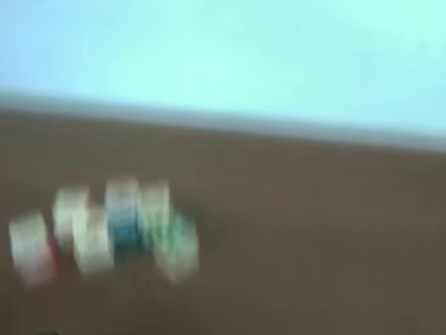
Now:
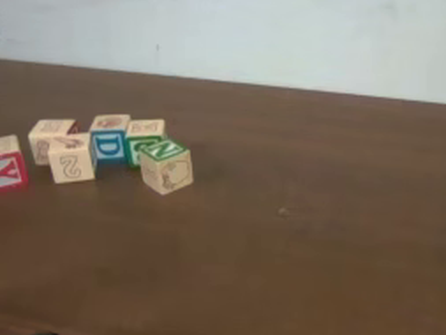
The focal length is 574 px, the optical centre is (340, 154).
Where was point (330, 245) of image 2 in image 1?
[319, 327]
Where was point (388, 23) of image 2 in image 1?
[365, 76]
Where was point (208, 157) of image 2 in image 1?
[210, 226]
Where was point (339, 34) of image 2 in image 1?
[320, 84]
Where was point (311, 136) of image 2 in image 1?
[299, 193]
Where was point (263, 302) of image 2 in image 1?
out of view
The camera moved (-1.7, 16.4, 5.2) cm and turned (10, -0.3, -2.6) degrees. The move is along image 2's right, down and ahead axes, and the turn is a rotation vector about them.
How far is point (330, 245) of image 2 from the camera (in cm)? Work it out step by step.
Same point in image 1: (319, 327)
Lens distortion: small
Without the rotation = (319, 327) rotated by (-10, 0.3, 2.6) degrees = (310, 442)
Shift in y = 442 − 245 = 197 px
Pixels from centre = 442 − 154 = 288 px
Depth = (focal length × move down − pixels from centre × move ahead) / shift = (574 × 16.4 − 288 × 5.2) / 197 = (9413.6 − 1497.6) / 197 = 7916 / 197 = 40.2 cm
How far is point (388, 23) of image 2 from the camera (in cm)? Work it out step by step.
Same point in image 1: (365, 76)
Lens distortion: small
Without the rotation = (365, 76) rotated by (-10, 0.3, 2.6) degrees = (369, 178)
Shift in y = 178 − 23 = 155 px
Pixels from centre = 178 − 154 = 24 px
Depth = (focal length × move down − pixels from centre × move ahead) / shift = (574 × 16.4 − 24 × 5.2) / 155 = (9413.6 − 124.8) / 155 = 9288.8 / 155 = 59.9 cm
